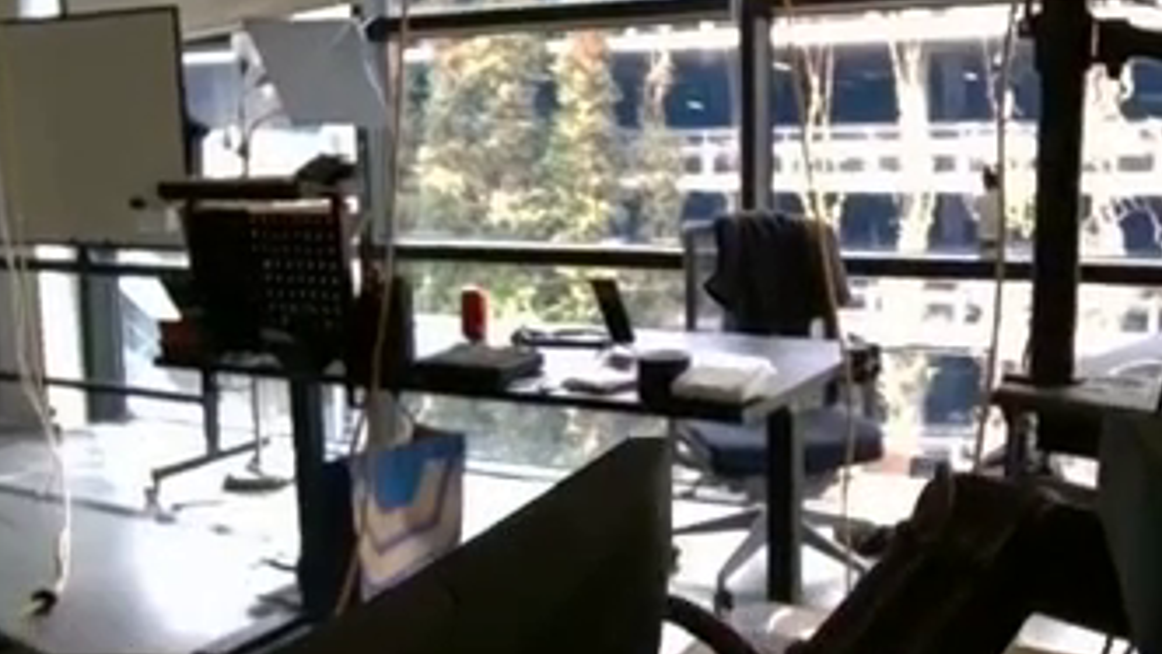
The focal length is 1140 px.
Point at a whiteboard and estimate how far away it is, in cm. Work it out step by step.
Position in the image: (78, 75)
Edges: (71, 20), (86, 244)
Size in the image = √((86 − 71)² + (244 − 20)²) = 225 px
Physical size ≈ 71.7 cm
Distance = focal length × physical size / size in the image = 1140 × 71.7 / 225 = 363.3 cm
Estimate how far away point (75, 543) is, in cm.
365.5
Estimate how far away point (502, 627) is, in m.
0.064
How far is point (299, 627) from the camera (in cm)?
307.0
